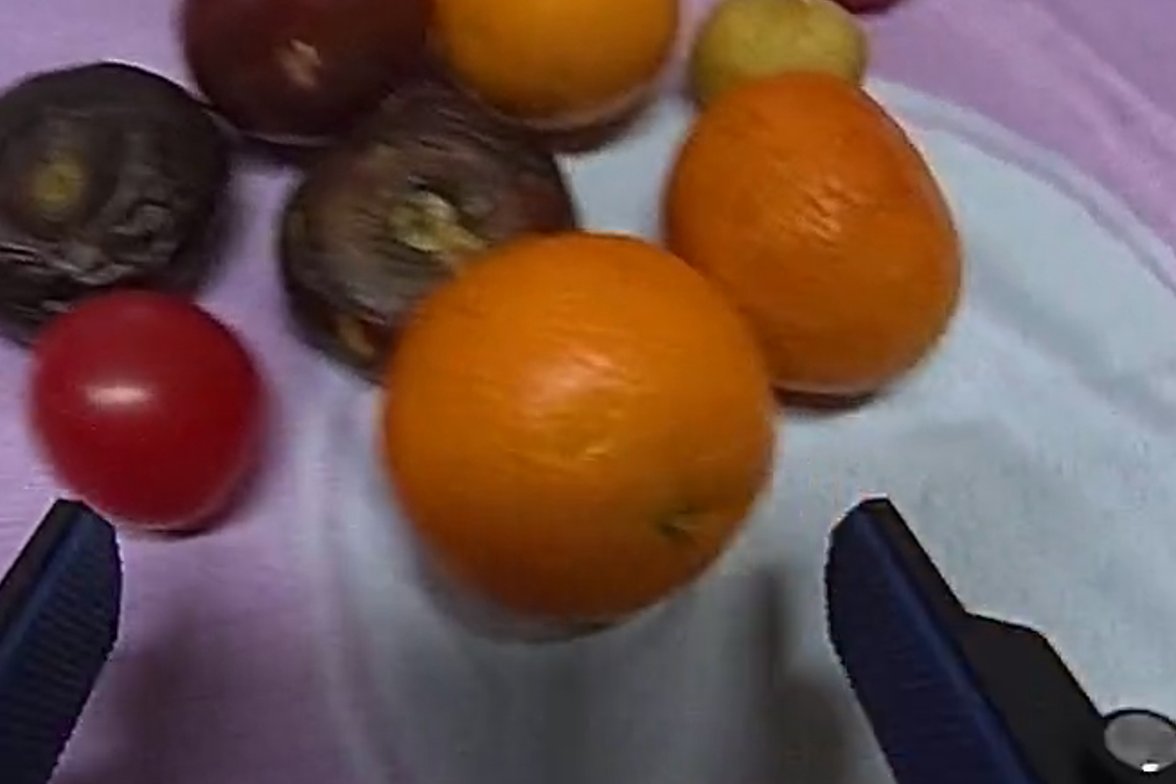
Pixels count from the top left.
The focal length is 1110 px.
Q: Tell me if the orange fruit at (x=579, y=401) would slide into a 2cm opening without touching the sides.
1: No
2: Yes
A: 1
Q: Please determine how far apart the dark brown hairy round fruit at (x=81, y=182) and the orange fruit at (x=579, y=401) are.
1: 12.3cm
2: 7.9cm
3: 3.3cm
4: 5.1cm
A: 2
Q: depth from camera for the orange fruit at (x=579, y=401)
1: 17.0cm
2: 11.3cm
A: 2
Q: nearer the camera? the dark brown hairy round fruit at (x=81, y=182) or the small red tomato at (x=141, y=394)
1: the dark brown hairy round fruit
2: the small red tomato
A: 2
